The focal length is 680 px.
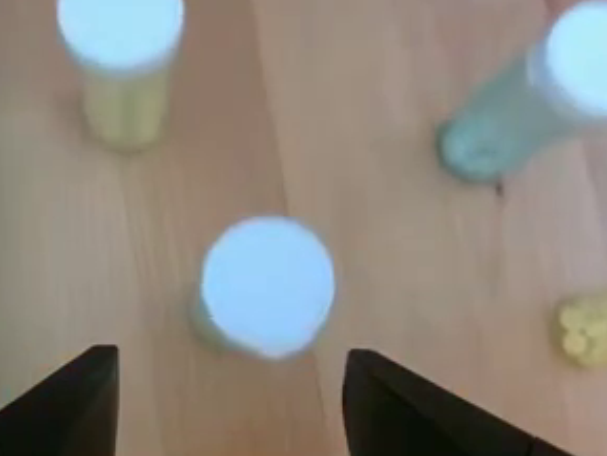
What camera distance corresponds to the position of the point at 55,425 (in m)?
0.072

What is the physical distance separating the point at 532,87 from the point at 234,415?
109mm

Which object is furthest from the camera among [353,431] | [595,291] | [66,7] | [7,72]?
[595,291]

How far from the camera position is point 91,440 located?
80 millimetres

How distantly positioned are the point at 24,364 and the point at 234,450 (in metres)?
0.062

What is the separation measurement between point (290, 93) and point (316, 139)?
0.016m

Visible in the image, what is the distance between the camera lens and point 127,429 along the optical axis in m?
0.176

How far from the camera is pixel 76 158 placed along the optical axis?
18.8cm

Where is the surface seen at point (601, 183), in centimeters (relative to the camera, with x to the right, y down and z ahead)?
(8.7, -1.3, 22.5)

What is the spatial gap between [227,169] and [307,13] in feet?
0.184

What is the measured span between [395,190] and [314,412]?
0.069 m

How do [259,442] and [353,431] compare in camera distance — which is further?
[259,442]

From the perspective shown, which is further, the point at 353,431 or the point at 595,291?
the point at 595,291

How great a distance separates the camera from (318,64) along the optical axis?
0.697 ft

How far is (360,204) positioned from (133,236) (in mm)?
67

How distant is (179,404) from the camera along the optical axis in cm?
18.1

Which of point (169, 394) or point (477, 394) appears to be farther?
point (477, 394)

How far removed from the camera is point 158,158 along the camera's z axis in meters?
0.194

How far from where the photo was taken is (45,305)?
0.583 feet

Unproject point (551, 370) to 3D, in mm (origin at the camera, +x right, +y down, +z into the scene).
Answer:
(69, 41, 208)

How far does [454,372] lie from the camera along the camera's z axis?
0.201 m

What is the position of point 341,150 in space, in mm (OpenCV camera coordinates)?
(10, -23, 208)

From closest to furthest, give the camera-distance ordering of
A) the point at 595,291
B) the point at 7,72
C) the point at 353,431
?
the point at 353,431, the point at 7,72, the point at 595,291
